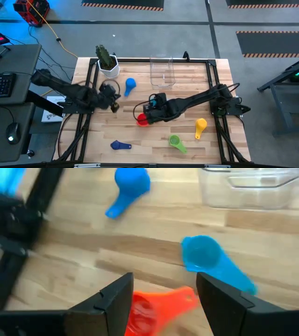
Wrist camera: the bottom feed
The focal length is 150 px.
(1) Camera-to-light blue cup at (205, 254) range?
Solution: The light blue cup at (205, 254) is at a depth of 25.7 cm.
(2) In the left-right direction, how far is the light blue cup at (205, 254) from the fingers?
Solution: I need to move sideways to line up with the light blue cup at (205, 254), and the move is 7.9 cm to the right.
